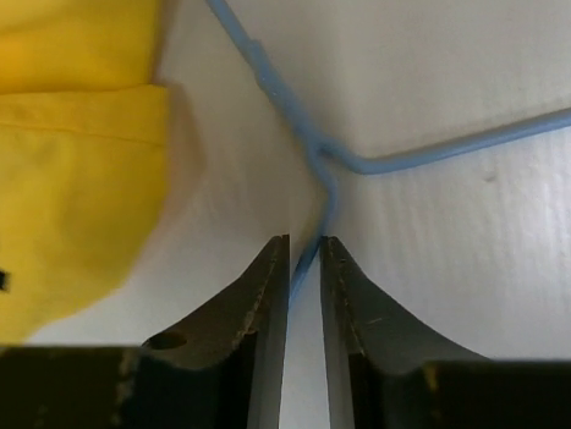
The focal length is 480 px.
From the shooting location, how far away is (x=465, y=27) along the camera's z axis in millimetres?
150

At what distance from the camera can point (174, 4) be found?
16.0 cm

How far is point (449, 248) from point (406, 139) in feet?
0.126

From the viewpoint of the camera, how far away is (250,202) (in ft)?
0.533

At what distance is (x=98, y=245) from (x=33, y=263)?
0.017 meters

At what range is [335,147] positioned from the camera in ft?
0.517

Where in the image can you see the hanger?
(322, 158)

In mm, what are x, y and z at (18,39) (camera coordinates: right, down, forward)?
(-64, -42, 118)

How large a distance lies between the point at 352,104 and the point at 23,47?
0.307 feet

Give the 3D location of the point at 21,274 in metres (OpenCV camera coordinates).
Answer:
(-0.070, 0.016, 0.128)

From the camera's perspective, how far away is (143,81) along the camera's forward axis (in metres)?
0.143

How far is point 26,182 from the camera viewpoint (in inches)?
4.78

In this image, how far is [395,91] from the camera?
15.6cm

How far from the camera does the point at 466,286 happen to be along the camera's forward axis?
156 mm

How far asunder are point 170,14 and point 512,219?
0.130 meters
